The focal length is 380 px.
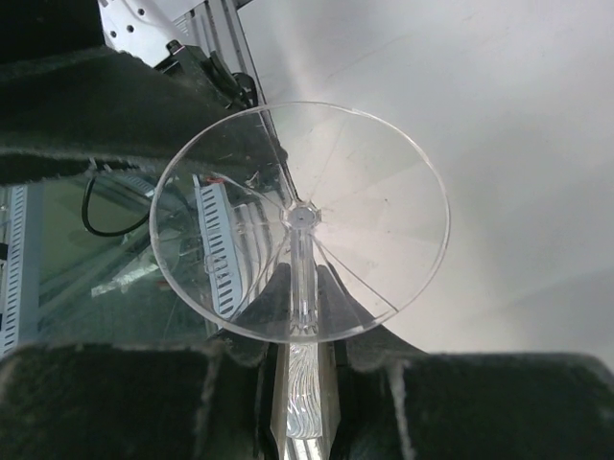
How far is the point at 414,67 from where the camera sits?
43.4cm

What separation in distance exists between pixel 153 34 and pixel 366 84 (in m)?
0.239

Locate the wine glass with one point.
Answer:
(301, 216)

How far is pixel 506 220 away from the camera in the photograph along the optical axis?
34.4 centimetres

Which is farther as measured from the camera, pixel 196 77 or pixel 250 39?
pixel 250 39

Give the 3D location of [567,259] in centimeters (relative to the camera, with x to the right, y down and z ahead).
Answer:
(21.9, 2.5, 31.6)

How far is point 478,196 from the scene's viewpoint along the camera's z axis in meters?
0.360

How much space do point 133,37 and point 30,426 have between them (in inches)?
15.85

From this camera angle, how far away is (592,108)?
0.347 metres

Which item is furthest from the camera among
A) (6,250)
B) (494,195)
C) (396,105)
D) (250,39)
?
(6,250)

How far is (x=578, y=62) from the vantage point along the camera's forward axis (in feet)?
1.198

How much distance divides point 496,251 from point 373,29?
321mm

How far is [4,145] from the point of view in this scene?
0.258 ft

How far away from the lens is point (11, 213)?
0.677 m

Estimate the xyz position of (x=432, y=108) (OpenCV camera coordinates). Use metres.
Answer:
(0.134, -0.133, 0.409)

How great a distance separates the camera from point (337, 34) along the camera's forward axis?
1.628 ft

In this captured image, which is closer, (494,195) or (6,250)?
(494,195)

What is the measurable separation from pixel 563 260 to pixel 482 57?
23.4cm
